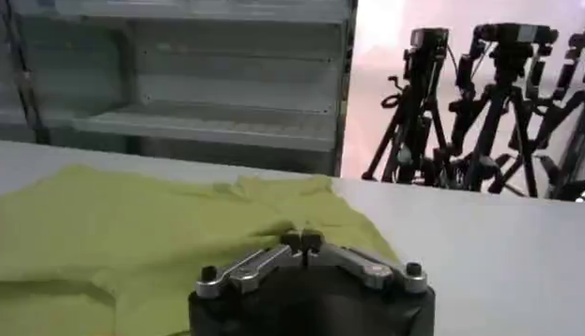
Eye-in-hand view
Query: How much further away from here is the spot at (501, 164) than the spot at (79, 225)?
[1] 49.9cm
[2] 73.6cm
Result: [2]
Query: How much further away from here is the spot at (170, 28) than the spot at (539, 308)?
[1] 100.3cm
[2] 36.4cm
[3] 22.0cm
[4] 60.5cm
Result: [1]
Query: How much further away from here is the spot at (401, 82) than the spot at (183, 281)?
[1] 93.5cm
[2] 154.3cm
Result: [1]
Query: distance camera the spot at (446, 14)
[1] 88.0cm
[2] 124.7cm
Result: [2]
